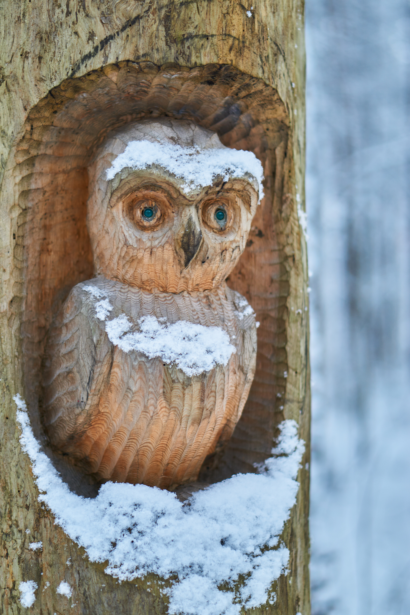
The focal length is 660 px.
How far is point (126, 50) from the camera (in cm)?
53.3
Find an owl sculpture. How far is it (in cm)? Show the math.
Position in the image: (155, 309)
Endpoints: (128, 481), (186, 122)
Size in the image = √((186 - 128)² + (481 - 122)²) = 364 px
Real size ≈ 31.0 cm
Distance from the camera = focal length × real size / size in the image = 660 × 31.0 / 364 = 56.2 cm
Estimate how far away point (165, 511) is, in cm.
53.4
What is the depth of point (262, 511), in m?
0.56
